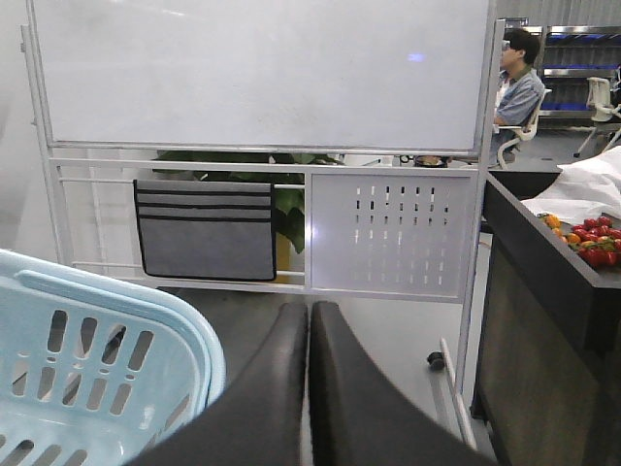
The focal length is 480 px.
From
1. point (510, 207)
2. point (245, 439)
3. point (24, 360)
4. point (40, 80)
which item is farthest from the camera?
point (40, 80)

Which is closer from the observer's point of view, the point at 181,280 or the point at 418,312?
the point at 181,280

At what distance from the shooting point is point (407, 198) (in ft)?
4.211

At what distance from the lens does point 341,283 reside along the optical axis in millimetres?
1392

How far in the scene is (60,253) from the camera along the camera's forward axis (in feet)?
4.797

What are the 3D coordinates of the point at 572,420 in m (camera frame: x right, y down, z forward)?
(0.450, 0.343, 0.819)

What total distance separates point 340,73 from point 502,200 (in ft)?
1.640

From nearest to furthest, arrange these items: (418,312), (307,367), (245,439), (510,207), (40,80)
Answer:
(245,439) → (307,367) → (510,207) → (40,80) → (418,312)

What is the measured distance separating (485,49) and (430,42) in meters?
0.131

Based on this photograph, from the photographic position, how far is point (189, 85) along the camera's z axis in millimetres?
1265

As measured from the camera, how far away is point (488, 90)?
3.851ft

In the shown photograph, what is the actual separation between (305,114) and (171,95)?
36.1 cm

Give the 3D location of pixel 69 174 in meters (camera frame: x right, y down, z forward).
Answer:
(-0.754, -0.143, 1.530)

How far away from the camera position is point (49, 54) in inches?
50.76

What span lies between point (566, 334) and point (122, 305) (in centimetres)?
70.7

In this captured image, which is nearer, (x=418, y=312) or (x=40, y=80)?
(x=40, y=80)

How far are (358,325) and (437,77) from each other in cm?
113.3

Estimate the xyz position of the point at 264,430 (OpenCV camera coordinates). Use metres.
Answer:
(-0.006, 0.029, 0.065)

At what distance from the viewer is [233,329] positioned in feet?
6.499

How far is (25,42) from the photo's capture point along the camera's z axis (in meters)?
1.272

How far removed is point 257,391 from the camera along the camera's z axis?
0.077 m

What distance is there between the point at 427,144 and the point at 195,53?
2.099 ft

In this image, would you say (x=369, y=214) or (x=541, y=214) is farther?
(x=369, y=214)
